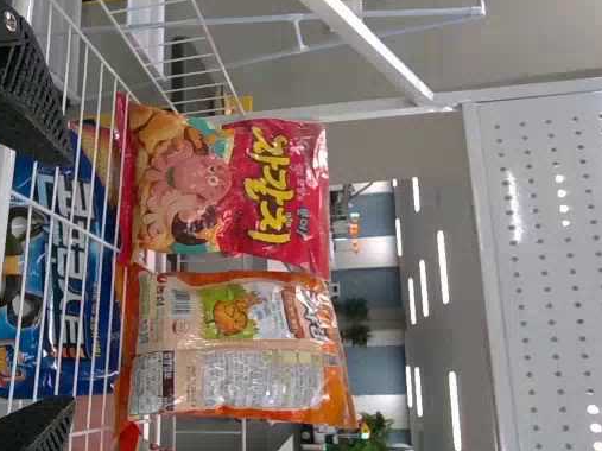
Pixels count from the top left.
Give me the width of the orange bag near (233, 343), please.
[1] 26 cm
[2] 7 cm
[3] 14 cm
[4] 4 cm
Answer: 3
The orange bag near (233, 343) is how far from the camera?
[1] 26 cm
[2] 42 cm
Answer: 2
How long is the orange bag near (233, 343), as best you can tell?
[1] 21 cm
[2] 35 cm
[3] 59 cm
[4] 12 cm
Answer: 1
